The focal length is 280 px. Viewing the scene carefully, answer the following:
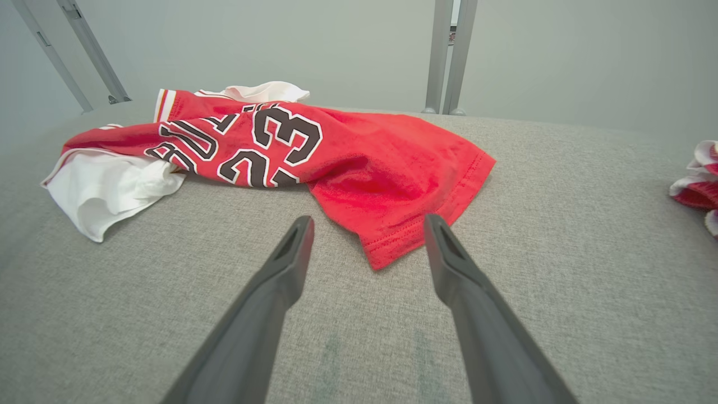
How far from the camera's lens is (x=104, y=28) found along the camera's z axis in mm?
741

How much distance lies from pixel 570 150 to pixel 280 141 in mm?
299

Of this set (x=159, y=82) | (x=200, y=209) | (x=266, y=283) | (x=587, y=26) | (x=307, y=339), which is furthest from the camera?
(x=159, y=82)

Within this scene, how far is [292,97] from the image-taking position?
34.9cm

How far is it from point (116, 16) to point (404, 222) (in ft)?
3.316

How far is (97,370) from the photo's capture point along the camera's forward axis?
152mm

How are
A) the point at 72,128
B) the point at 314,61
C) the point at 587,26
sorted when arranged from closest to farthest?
the point at 72,128
the point at 587,26
the point at 314,61

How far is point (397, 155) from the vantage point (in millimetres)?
210

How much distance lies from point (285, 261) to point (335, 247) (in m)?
0.115

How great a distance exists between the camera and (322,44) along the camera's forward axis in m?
0.644

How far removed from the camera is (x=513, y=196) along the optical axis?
0.758 ft

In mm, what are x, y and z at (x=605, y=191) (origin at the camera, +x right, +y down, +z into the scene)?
(215, -8, 235)

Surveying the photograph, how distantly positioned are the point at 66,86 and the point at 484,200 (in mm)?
1094

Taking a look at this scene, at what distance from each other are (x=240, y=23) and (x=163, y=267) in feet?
2.234

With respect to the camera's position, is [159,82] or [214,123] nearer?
[214,123]

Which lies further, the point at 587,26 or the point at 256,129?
the point at 587,26

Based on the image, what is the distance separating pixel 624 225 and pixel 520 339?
22.1 centimetres

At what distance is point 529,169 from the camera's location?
26.0 centimetres

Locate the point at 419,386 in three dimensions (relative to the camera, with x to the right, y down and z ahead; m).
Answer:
(0.031, 0.094, 0.137)

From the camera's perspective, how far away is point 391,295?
170 mm

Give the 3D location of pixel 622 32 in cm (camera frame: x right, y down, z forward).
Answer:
(49.6, -31.6, 49.2)

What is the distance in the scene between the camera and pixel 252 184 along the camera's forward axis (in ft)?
0.809

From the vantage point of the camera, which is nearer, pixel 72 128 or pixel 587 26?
pixel 72 128
